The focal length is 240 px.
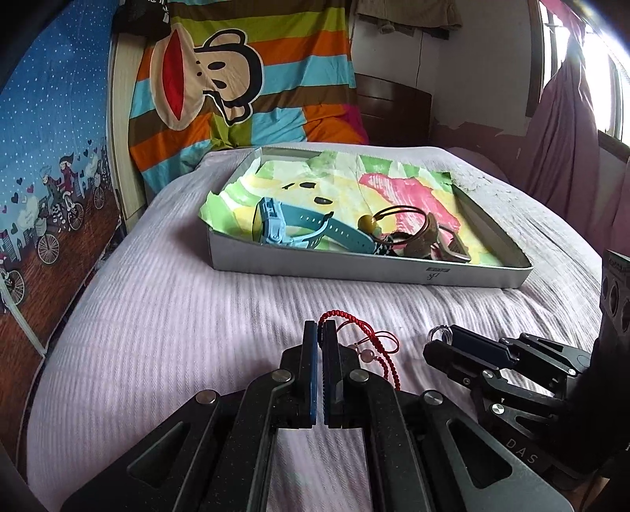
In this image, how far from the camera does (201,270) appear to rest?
0.16 metres

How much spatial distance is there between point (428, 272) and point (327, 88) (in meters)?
1.40

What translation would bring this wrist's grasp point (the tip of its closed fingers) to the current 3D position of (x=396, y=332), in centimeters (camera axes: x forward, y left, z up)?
(2.6, -5.5, -1.2)

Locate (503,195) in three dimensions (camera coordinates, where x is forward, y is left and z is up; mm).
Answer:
(385, -396, 148)

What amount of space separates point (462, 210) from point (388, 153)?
0.22 meters

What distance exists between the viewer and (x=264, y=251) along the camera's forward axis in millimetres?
162

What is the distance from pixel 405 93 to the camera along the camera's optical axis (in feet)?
4.30

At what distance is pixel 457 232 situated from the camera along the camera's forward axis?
296 millimetres

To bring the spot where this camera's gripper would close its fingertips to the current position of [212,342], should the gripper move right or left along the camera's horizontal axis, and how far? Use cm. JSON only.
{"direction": "left", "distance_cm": 5.8}

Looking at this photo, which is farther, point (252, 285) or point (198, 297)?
point (252, 285)

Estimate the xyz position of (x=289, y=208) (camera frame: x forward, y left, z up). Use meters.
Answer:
(0.206, 0.024, 0.050)

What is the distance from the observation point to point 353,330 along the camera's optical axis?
151mm

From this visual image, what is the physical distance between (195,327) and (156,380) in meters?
0.04

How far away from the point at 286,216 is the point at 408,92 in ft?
5.76

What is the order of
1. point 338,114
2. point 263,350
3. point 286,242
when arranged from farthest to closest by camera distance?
point 338,114
point 286,242
point 263,350

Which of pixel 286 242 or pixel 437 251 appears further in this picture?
pixel 437 251

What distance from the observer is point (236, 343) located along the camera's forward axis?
12.7cm

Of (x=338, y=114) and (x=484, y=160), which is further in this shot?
(x=338, y=114)

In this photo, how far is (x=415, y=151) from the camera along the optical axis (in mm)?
501

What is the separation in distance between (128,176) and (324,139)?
103.3 centimetres

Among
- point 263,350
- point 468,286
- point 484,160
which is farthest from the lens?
point 484,160

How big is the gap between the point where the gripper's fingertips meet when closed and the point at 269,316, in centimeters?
3.5

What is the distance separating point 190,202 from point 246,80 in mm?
1262

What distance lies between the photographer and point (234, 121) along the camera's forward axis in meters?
1.04

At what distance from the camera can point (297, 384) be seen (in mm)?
78

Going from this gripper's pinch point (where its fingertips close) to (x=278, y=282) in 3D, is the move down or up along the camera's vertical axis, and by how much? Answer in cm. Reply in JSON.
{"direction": "up", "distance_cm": 2.2}

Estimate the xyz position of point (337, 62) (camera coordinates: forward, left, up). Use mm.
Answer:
(1072, -127, 1220)
